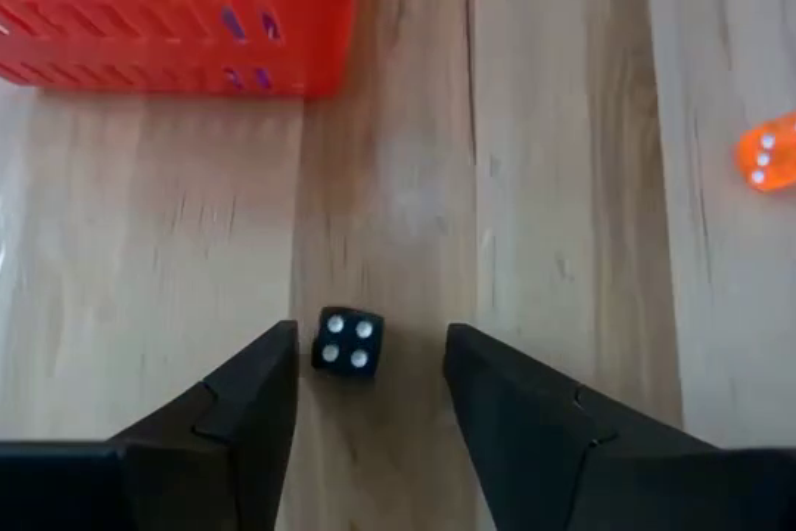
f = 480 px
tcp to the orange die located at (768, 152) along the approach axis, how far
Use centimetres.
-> 1.1 cm
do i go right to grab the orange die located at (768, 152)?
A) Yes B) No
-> A
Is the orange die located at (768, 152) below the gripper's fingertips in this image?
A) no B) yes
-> A
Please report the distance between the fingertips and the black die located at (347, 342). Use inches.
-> 0.3 in
